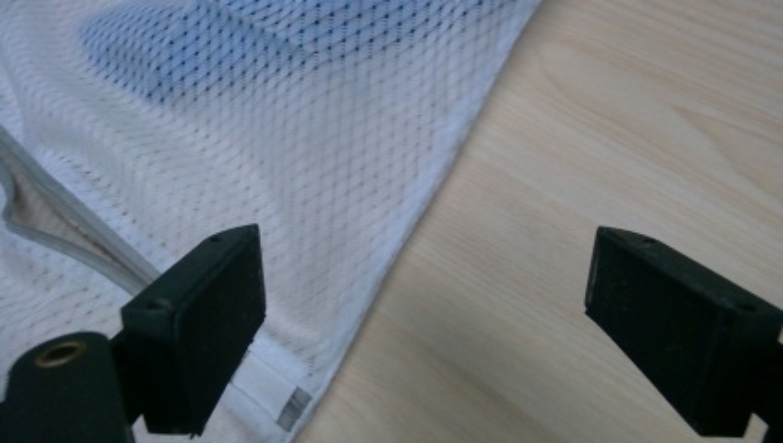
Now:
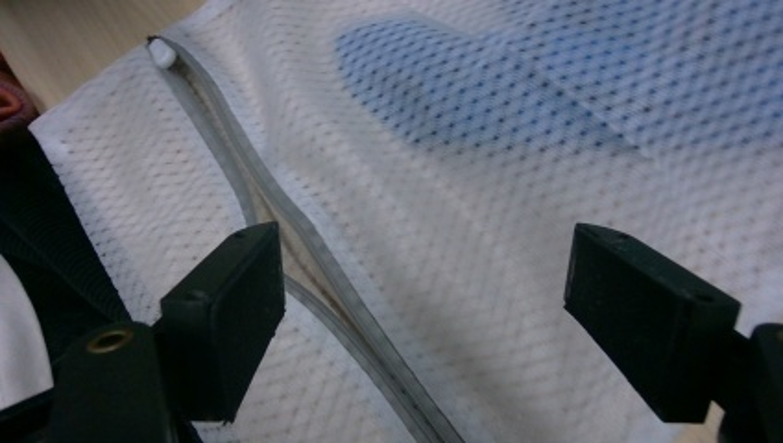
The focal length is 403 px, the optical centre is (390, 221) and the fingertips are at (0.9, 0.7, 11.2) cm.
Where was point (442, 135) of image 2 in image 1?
[166, 84]
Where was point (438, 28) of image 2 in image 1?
[154, 0]
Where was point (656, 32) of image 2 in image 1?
out of view
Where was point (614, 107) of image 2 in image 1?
[287, 22]
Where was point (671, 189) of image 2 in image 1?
[359, 78]
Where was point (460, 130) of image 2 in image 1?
[178, 75]
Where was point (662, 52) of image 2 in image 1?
out of view
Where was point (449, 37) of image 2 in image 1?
[161, 4]
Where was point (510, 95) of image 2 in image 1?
[210, 35]
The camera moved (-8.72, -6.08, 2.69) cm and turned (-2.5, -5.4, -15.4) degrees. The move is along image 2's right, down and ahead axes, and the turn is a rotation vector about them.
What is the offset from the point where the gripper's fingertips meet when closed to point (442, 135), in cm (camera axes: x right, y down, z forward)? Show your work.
Same point in image 1: (166, 84)
Lens distortion: small
Corrected for the turn = (166, 84) rotated by (2.5, 5.4, 15.4) degrees = (254, 22)
Parallax in x = 254 - 442 = -188 px
Pixels from centre = 254 - 390 = -136 px
Depth = (focal length · move right - pixels from centre · move ahead) / parallax = (403 · (-8.72) - (-136) · 2.69) / (-188) = (-3514.16 - (-365.84)) / (-188) = -3148.32 / (-188) = 16.7 cm
Right of the camera = (x - centre x) · depth / focal length = (442 - 390) · 16.7 / 403 = 2.2 cm
Down from the camera = (y - centre y) · depth / focal length = (135 - 221) · 16.7 / 403 = -3.6 cm
Offset = (right, down, depth) - fingertips = (2.2, -3.6, 16.7) - (0.9, 0.7, 11.2) = (1.3, -4.3, 5.5) cm
Between the fingers? no
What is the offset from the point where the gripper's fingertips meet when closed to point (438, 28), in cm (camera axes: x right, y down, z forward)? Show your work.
Same point in image 1: (154, 0)
Lens distortion: small
Corrected for the turn = (154, 0) rotated by (2.5, 5.4, 15.4) degrees = (263, -63)
Parallax in x = 263 - 438 = -175 px
Pixels from centre = 263 - 390 = -127 px
Depth = (focal length · move right - pixels from centre · move ahead) / parallax = (403 · (-8.72) - (-127) · 2.69) / (-175) = (-3514.16 - (-341.63)) / (-175) = -3172.53 / (-175) = 18.1 cm
Right of the camera = (x - centre x) · depth / focal length = (438 - 390) · 18.1 / 403 = 2.2 cm
Down from the camera = (y - centre y) · depth / focal length = (28 - 221) · 18.1 / 403 = -8.7 cm
Offset = (right, down, depth) - fingertips = (2.2, -8.7, 18.1) - (0.9, 0.7, 11.2) = (1.3, -9.4, 6.9) cm
Between the fingers? no
